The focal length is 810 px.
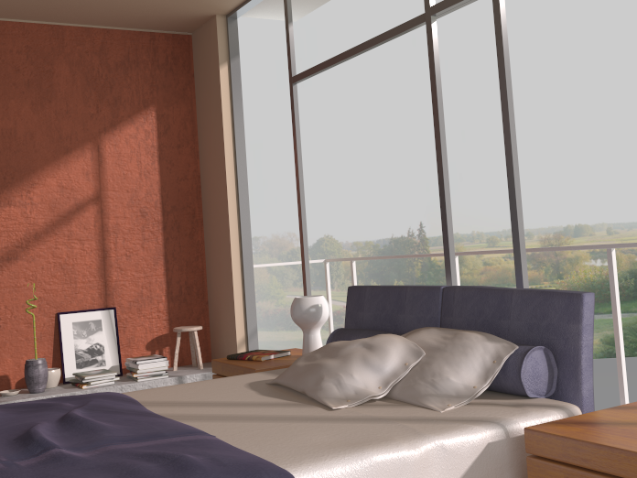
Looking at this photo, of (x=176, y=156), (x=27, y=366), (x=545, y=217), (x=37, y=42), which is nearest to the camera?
(x=27, y=366)

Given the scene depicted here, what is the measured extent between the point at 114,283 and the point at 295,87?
2.27 meters

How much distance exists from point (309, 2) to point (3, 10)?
236 cm

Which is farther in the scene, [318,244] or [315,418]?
[318,244]

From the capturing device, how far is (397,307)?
13.0 feet

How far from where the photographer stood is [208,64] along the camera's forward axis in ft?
22.4

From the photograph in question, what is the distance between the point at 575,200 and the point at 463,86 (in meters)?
4.49

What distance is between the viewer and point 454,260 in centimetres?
429

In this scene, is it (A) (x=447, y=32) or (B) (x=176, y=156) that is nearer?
(B) (x=176, y=156)

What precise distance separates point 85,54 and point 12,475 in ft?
16.5

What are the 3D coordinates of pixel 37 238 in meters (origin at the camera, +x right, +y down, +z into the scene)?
(-2.20, -0.01, 6.45)

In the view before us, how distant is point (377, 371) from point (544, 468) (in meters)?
0.87

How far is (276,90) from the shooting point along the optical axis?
78.6 feet

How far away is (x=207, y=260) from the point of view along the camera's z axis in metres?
7.08

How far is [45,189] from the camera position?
649cm

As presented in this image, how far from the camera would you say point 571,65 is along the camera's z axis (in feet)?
73.4

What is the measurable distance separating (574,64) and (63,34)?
18546 mm

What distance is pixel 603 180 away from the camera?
2223cm

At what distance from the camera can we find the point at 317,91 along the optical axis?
2373cm

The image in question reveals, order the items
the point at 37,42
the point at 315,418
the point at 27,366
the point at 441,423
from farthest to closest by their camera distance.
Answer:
the point at 37,42 → the point at 27,366 → the point at 315,418 → the point at 441,423

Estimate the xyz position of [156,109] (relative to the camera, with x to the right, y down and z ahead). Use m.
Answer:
(-1.39, -1.11, 6.96)

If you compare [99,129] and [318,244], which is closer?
[99,129]

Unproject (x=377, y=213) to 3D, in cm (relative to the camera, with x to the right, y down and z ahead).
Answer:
(171, -73, 2340)
